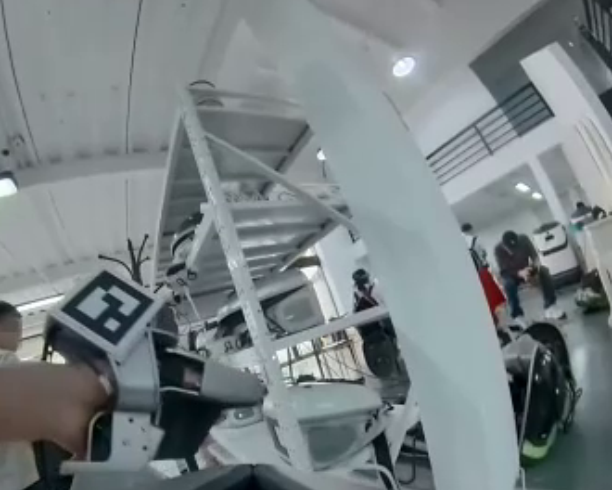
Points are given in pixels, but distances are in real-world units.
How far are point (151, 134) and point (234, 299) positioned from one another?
67.46 inches

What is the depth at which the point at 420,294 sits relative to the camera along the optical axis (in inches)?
29.97

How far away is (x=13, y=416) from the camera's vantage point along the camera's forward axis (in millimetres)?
89

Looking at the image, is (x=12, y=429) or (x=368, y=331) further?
(x=368, y=331)

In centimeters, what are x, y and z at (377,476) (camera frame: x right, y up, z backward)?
(23.2, -62.8, -61.6)

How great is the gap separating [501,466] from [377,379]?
2036 millimetres

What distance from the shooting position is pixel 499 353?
0.757 metres

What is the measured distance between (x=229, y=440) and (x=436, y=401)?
0.940 m

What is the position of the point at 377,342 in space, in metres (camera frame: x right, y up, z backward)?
(0.721, -0.920, -2.621)

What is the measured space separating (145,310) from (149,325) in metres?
0.011

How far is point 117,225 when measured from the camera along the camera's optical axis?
8.968 feet

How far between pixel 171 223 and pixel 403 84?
5.690 m

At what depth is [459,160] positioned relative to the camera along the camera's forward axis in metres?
5.552

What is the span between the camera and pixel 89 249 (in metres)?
2.838

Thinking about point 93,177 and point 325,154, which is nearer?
point 325,154

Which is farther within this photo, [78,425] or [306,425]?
[306,425]

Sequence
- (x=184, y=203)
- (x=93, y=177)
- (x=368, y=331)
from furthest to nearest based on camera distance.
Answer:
(x=368, y=331) → (x=93, y=177) → (x=184, y=203)

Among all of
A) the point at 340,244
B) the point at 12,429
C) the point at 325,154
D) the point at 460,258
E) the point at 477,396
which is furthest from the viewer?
the point at 340,244

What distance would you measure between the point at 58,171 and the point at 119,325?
91.75 inches

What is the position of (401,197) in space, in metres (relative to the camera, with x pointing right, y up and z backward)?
(0.265, 0.136, -0.802)

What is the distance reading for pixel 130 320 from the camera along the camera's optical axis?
0.158 meters

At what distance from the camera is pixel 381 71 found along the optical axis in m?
5.009

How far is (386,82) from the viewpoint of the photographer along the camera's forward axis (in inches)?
208.46
